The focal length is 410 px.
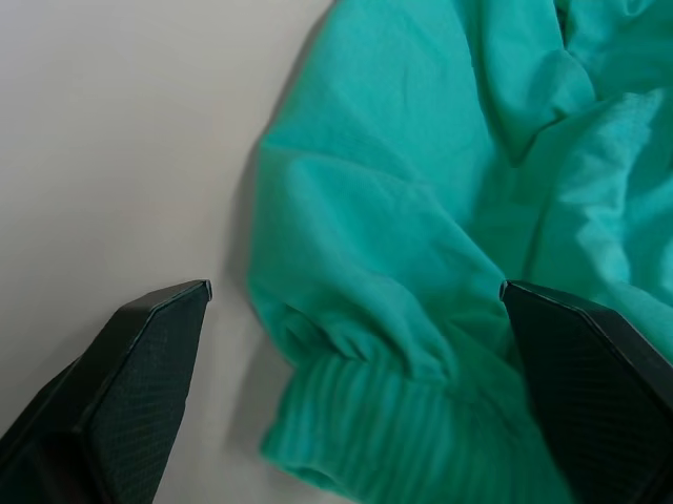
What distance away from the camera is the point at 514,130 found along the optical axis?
151 millimetres

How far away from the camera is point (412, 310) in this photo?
92 millimetres

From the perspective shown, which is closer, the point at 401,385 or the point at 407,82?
the point at 401,385

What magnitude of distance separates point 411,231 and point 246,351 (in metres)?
0.053

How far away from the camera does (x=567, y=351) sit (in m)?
0.075

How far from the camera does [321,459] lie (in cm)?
8.1

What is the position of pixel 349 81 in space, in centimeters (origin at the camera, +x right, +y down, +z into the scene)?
(0.4, -5.3, 13.0)

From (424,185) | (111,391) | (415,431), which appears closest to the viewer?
(111,391)

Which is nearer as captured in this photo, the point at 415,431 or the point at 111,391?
the point at 111,391

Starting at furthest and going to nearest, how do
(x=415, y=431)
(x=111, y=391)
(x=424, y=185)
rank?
(x=424, y=185)
(x=415, y=431)
(x=111, y=391)

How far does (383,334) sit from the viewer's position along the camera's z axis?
0.296 feet

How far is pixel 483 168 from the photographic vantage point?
144 millimetres

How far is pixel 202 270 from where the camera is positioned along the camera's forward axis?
102 millimetres

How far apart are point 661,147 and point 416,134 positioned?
8.5cm

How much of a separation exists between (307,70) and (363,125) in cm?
2.9

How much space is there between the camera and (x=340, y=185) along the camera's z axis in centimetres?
10.8

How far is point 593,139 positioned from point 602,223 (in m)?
0.033

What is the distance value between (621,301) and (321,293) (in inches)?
2.95

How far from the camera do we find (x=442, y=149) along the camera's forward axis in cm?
13.7

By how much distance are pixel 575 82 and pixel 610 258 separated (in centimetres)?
8.5

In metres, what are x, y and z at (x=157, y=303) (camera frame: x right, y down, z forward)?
(-0.033, 0.010, 0.076)

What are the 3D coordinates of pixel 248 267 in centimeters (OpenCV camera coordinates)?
(-2.2, 0.5, 10.6)

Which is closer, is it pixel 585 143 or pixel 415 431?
pixel 415 431
